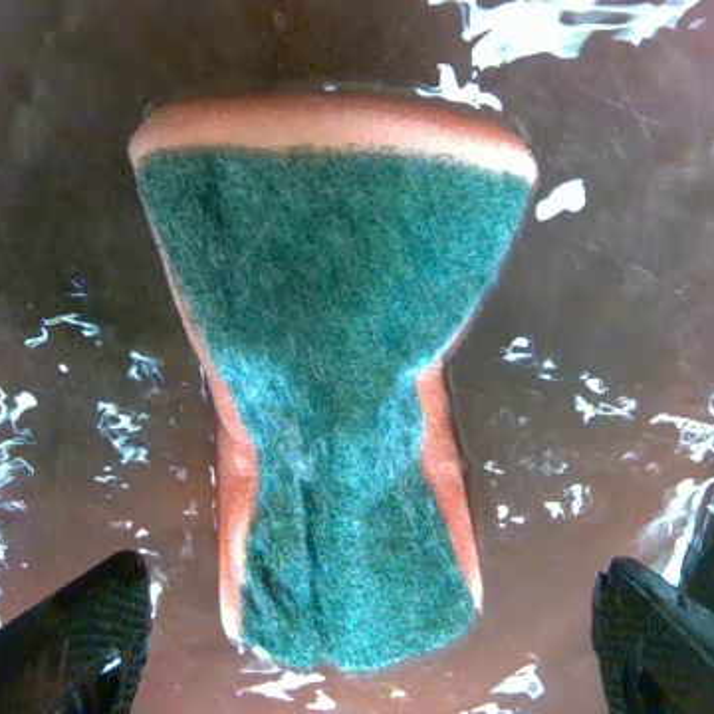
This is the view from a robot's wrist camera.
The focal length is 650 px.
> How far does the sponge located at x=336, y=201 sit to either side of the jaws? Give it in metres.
Best guess: 0.005 m left.
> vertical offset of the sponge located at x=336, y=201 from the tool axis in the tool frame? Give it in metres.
A correction of 0.052 m up.
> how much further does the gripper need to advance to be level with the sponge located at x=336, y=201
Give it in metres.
0.020 m in the pointing direction.
